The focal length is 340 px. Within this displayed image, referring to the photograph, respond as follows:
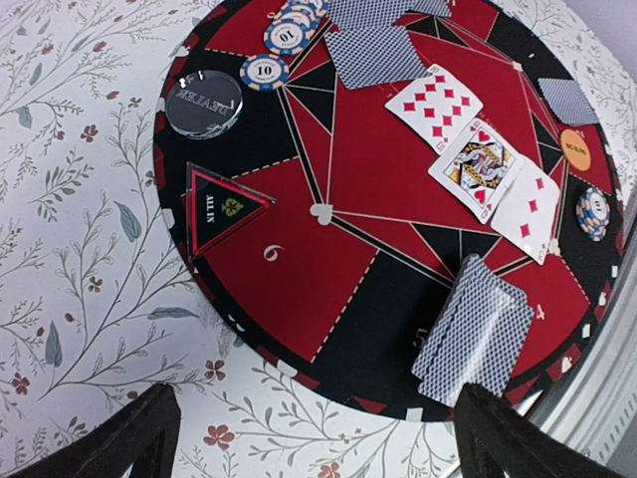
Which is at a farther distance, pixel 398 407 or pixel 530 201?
pixel 530 201

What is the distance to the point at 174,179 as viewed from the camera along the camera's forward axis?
0.734 ft

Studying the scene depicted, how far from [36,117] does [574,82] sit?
1.943 feet

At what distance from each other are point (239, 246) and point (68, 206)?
141mm

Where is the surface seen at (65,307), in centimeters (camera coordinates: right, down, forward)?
(-17.9, 5.2, 19.4)

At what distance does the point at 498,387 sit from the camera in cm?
19.3

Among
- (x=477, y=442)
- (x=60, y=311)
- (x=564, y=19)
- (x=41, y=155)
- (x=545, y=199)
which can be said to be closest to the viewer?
(x=477, y=442)

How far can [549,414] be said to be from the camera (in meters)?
0.215

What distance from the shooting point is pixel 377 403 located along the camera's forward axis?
20.3 cm

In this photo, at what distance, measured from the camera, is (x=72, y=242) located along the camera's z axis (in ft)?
0.673

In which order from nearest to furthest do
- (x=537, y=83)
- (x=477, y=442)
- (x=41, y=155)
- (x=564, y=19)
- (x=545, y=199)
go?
1. (x=477, y=442)
2. (x=41, y=155)
3. (x=545, y=199)
4. (x=537, y=83)
5. (x=564, y=19)

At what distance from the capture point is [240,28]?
26.5 cm

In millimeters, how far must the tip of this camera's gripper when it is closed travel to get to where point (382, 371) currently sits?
129

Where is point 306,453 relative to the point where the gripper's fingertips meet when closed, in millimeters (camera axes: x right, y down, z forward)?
(-7, 92, 98)

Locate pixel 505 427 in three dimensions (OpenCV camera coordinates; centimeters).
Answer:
(4.5, 4.6, 6.4)

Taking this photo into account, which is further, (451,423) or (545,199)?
(545,199)

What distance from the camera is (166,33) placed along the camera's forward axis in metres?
0.259

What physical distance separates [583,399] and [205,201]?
14.41 inches

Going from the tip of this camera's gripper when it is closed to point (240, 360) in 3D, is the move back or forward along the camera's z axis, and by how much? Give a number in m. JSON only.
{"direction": "forward", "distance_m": 0.109}

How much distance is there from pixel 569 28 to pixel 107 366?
0.701 meters

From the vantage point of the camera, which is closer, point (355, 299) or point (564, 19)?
point (355, 299)

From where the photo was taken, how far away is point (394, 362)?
211mm

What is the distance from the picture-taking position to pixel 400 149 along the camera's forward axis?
0.251 m

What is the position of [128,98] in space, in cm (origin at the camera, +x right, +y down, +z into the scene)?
(-15.6, -11.4, 23.8)

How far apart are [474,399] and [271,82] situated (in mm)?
250

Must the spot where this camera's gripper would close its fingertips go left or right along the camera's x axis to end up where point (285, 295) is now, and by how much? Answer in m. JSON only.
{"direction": "left", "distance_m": 0.020}

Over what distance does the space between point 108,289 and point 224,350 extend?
0.091 metres
